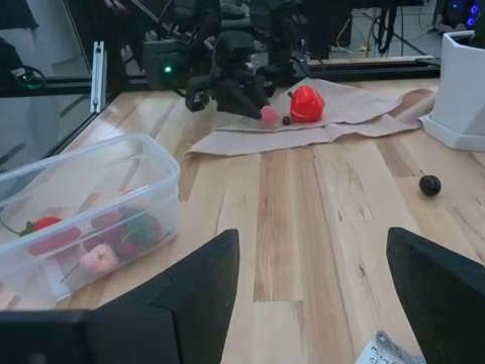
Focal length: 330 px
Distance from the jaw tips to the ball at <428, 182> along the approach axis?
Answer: 27.5 centimetres
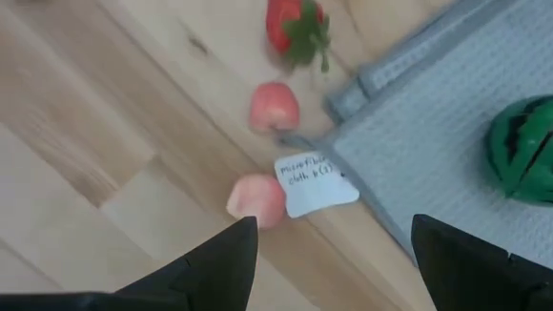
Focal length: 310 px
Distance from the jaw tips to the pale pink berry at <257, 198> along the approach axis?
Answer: 6.9 centimetres
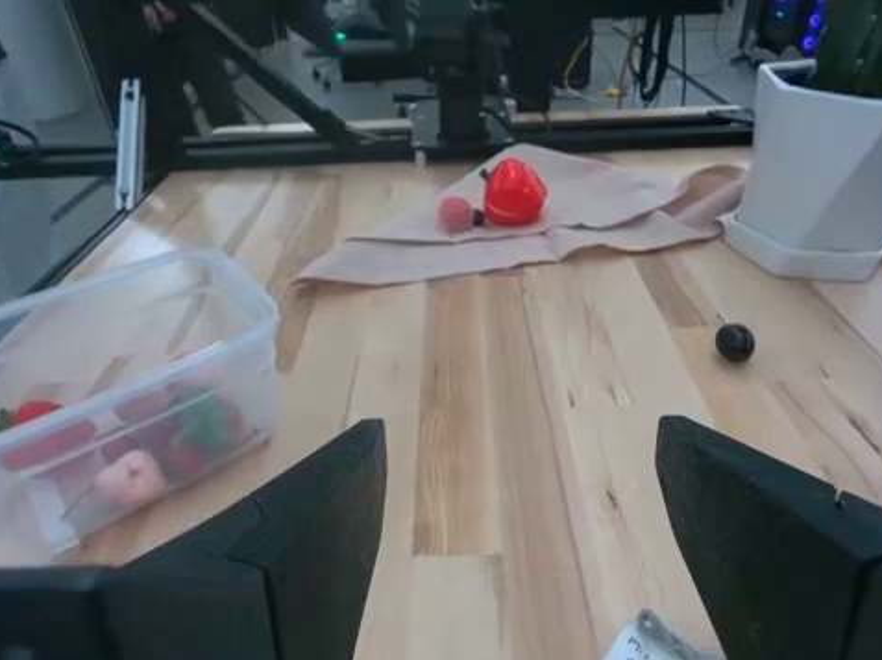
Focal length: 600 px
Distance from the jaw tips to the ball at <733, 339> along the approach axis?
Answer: 27.4 centimetres
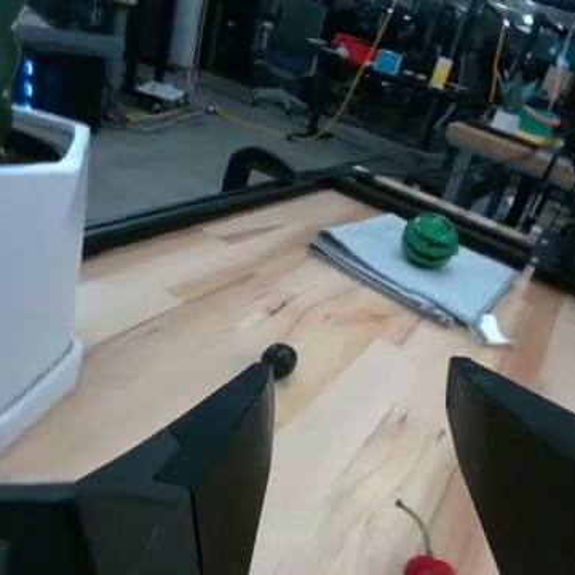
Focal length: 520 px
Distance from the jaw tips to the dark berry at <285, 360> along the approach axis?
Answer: 21.3 centimetres
